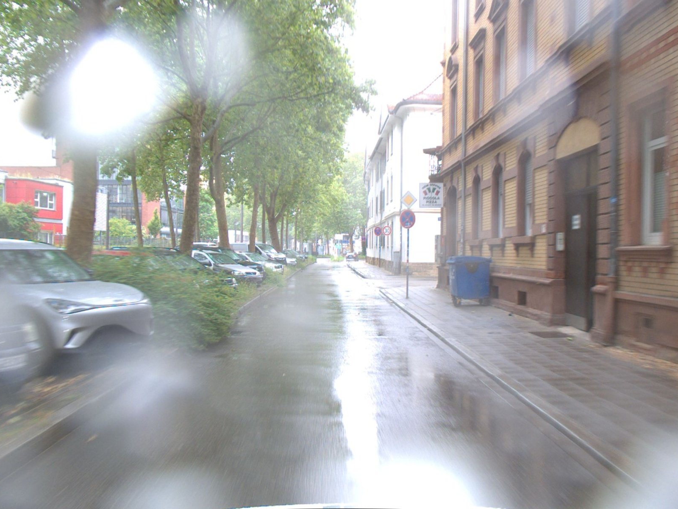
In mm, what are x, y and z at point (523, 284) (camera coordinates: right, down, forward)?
(4281, 670, 15848)

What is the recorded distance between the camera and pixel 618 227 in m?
10.7

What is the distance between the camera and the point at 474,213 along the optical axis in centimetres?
2139

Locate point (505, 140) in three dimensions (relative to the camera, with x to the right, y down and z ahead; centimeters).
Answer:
(428, -279, 1756)

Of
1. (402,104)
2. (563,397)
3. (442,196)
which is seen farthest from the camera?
(402,104)

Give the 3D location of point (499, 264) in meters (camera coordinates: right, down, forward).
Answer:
(4.28, 0.24, 18.24)

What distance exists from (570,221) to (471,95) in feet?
31.6

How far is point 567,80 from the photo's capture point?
42.8 ft

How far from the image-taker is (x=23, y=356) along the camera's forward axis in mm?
6609

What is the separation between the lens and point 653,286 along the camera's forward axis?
964 centimetres

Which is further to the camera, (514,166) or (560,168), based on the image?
(514,166)

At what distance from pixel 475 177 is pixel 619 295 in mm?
11109

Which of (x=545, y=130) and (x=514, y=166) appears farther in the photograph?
(x=514, y=166)

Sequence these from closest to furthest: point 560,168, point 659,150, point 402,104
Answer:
point 659,150, point 560,168, point 402,104

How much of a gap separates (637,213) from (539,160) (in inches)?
186

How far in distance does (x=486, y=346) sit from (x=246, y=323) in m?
5.84

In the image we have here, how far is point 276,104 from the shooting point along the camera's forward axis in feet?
87.9

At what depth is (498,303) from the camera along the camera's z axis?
58.8ft

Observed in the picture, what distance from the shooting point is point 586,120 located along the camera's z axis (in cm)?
1205

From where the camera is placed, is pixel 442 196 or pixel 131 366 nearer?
pixel 131 366

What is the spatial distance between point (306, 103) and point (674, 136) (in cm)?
2039

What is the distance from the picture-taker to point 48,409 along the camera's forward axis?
590 cm

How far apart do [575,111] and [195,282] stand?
751 cm
